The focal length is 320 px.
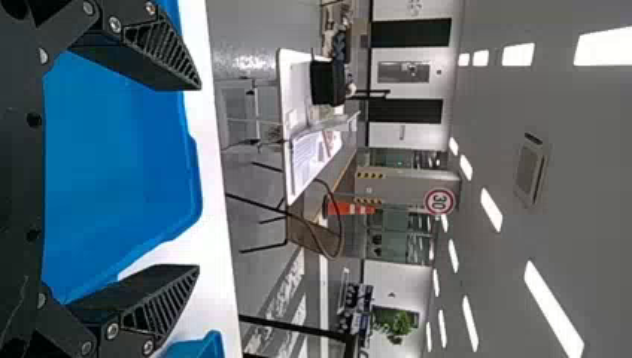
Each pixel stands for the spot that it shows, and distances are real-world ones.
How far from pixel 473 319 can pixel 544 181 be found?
10.991 feet

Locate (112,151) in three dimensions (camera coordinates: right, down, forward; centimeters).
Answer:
(-25.7, -3.3, 40.4)

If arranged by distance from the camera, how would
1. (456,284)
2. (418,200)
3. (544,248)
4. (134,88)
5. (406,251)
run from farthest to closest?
(406,251) > (418,200) > (456,284) > (544,248) > (134,88)

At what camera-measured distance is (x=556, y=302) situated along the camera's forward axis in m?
3.086

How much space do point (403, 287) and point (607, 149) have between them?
7822 millimetres

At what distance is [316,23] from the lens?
4108 millimetres

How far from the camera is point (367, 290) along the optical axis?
28.604 ft

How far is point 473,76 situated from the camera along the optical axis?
7089 millimetres

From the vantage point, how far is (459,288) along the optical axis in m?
6.763

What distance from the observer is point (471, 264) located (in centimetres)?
618.3

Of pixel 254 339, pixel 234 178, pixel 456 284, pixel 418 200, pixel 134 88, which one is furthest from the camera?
pixel 418 200

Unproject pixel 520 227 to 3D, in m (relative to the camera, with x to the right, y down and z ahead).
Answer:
(2.620, 0.637, 4.101)

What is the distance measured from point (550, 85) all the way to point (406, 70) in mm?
5732

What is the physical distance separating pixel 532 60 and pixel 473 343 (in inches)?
180.63

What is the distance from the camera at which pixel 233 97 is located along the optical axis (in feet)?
7.076

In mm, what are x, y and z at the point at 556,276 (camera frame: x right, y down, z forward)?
(2389, 985, 3175)

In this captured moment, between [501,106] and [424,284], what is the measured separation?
612.8 cm

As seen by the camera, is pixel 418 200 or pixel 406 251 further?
pixel 406 251

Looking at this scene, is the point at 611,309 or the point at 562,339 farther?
the point at 562,339

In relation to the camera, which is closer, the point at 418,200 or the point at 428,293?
the point at 418,200

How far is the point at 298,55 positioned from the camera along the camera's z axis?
1.310m

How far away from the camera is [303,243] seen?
7.629 ft

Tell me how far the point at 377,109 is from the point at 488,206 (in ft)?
15.815
